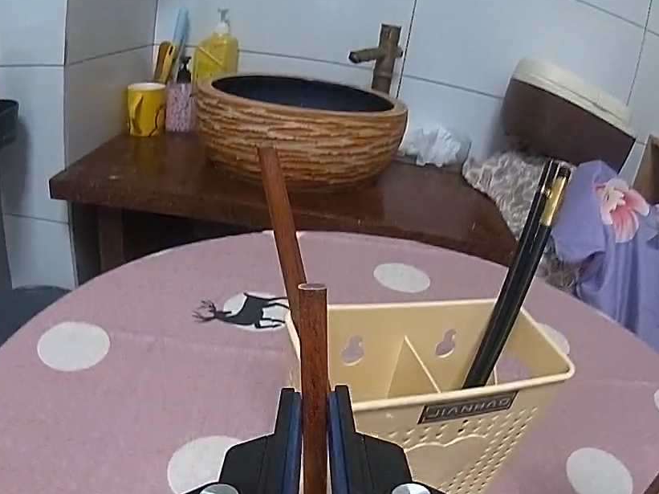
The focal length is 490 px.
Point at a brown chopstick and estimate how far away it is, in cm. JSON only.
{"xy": [311, 332], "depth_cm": 11.3}
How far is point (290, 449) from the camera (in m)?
0.096
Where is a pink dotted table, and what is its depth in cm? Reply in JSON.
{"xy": [120, 380], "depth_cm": 38.5}
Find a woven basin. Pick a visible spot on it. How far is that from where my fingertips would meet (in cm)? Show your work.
Where the fingertips would meet: at (314, 404), depth ≈ 13.1 cm
Woven basin: at (302, 128), depth ≈ 70.2 cm
Forward = object depth - fingertip depth = 70.2 - 13.1 = 57.1 cm
Right of the fingertips ≈ -1.9 cm
Down from the fingertips ≈ -25.2 cm
Distance = sqrt(forward^2 + right^2 + down^2) = sqrt(57.1^2 + (-1.9)^2 + (-25.2)^2) = 62.4 cm
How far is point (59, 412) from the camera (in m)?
0.342
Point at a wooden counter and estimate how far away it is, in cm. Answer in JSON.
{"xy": [170, 180], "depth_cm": 77.1}
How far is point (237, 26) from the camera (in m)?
1.014
